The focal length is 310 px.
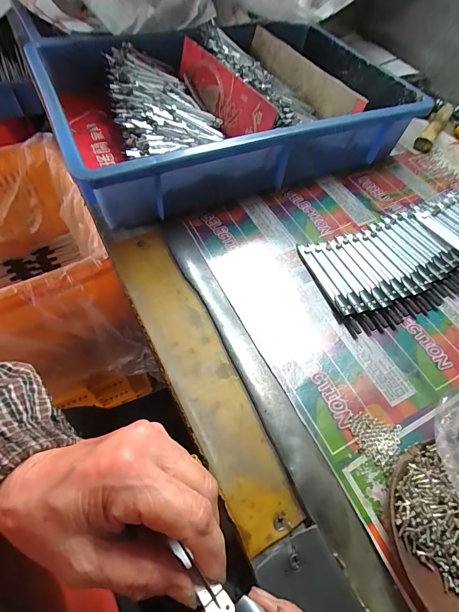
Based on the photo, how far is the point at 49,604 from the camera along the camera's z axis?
8.01 inches

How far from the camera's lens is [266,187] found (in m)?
0.375

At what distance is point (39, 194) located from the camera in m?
0.658

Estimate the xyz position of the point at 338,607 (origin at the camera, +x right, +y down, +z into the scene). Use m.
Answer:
(0.063, 0.173, 0.180)

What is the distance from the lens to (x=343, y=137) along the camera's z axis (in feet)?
1.186

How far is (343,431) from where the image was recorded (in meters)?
0.241

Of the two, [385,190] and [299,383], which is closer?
[299,383]

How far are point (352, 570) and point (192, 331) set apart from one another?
0.649 feet

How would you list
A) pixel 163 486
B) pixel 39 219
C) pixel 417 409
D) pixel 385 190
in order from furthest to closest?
pixel 39 219, pixel 385 190, pixel 417 409, pixel 163 486

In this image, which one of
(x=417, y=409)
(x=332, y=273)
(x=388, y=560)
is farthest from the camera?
(x=332, y=273)

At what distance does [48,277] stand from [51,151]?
289 millimetres

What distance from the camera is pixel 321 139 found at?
346 millimetres

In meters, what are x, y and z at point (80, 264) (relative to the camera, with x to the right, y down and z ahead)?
(-0.216, -0.061, 0.456)

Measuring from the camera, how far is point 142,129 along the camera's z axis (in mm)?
365

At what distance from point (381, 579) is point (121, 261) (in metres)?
0.318

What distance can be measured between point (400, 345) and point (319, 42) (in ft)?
1.581

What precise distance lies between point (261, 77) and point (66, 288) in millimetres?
380

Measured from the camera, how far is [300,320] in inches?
11.54

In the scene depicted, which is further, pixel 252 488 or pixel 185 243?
pixel 185 243

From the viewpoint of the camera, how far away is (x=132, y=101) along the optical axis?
1.247 ft

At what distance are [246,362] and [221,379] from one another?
2.4cm

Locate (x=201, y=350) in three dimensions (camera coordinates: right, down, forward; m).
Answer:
(-0.024, 0.038, 0.269)

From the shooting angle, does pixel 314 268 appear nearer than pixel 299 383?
No
